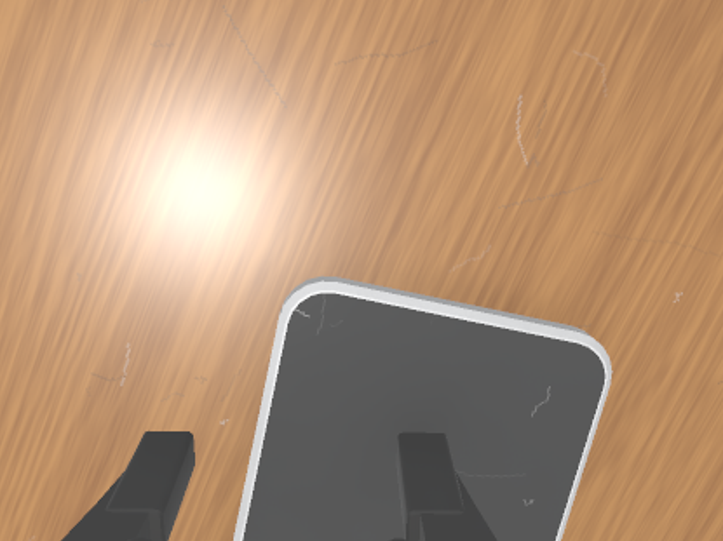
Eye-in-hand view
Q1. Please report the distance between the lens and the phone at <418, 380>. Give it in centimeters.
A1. 15.9 cm.

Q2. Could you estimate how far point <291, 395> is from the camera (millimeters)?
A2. 158 mm.

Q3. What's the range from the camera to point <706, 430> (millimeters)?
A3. 173 mm.

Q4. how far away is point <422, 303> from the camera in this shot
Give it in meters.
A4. 0.157 m.

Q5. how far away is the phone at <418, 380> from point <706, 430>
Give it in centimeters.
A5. 6.8 cm.

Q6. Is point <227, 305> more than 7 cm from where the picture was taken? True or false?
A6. True.

